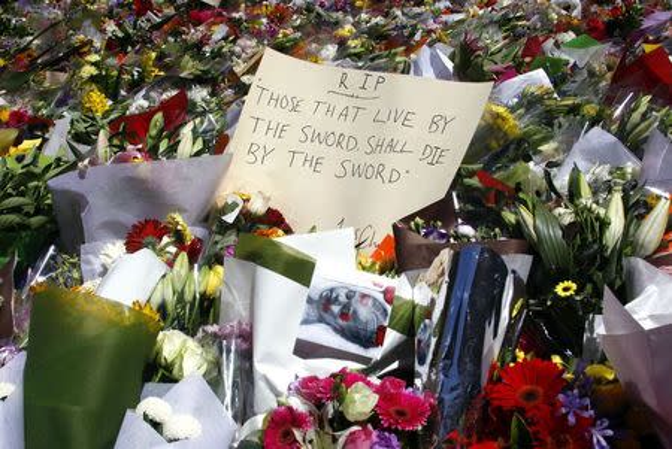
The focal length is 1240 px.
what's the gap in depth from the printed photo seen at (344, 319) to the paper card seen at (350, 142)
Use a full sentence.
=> Along the optical axis, the paper card seen at (350, 142) lies beyond the printed photo seen at (344, 319) by 0.45 m.
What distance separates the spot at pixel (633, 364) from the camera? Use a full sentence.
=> Relative to the camera, the spot at pixel (633, 364) sits at a depth of 1.42 m.
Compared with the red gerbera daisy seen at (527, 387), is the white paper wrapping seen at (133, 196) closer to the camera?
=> no
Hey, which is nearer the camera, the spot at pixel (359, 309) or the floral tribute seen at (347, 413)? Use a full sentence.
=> Of the spot at pixel (359, 309) and the floral tribute seen at (347, 413), the camera is closer to the floral tribute seen at (347, 413).
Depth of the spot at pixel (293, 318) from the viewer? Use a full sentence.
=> From where the picture was taken, the spot at pixel (293, 318) is about 1.64 m away.
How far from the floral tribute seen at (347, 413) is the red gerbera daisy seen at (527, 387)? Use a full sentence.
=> Between the red gerbera daisy seen at (527, 387) and the floral tribute seen at (347, 413), the distance is 0.22 m.
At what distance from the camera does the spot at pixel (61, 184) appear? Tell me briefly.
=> The spot at pixel (61, 184) sits 2.02 m from the camera.
